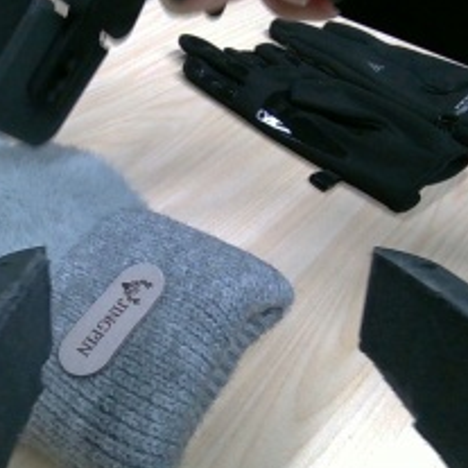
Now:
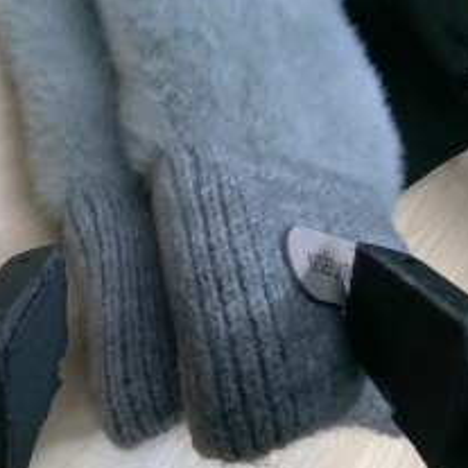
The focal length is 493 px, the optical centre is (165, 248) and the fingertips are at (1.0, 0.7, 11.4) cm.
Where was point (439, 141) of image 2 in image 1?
[429, 162]
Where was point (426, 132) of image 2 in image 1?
[414, 160]
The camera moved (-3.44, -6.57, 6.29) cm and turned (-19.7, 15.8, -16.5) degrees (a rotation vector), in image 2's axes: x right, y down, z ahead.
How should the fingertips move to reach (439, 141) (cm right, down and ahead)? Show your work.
Same point in image 1: (429, 162)
Lens distortion: small
Without the rotation = (429, 162) rotated by (19.7, -15.8, 16.5) degrees = (327, 54)
Disparity in x = 327 − 439 = -112 px
Pixels from centre = 327 − 165 = 162 px
Depth = (focal length × move right − pixels from centre × move ahead) / disparity = (493 × (-3.44) − 162 × 6.29) / (-112) = (-1695.92 − 1018.98) / (-112) = -2714.9 / (-112) = 24.2 cm
Right of the camera = (x − centre x) × depth / focal length = (439 − 165) × 24.2 / 493 = 13.4 cm
Down from the camera = (y − centre y) × depth / focal length = (141 − 248) × 24.2 / 493 = -5.3 cm
Offset = (right, down, depth) − fingertips = (13.4, -5.3, 24.2) − (1.0, 0.7, 11.4) = (12.4, -6.0, 12.8) cm
Between the fingers? no
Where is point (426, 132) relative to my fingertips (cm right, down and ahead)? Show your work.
Same point in image 1: (414, 160)
Lens distortion: small
Without the rotation = (414, 160) rotated by (19.7, -15.8, 16.5) degrees = (315, 47)
Disparity in x = 315 − 426 = -111 px
Pixels from centre = 315 − 165 = 150 px
Depth = (focal length × move right − pixels from centre × move ahead) / disparity = (493 × (-3.44) − 150 × 6.29) / (-111) = (-1695.92 − 943.5) / (-111) = -2639.42 / (-111) = 23.8 cm
Right of the camera = (x − centre x) × depth / focal length = (426 − 165) × 23.8 / 493 = 12.6 cm
Down from the camera = (y − centre y) × depth / focal length = (132 − 248) × 23.8 / 493 = -5.6 cm
Offset = (right, down, depth) − fingertips = (12.6, -5.6, 23.8) − (1.0, 0.7, 11.4) = (11.6, -6.3, 12.4) cm
Between the fingers? no
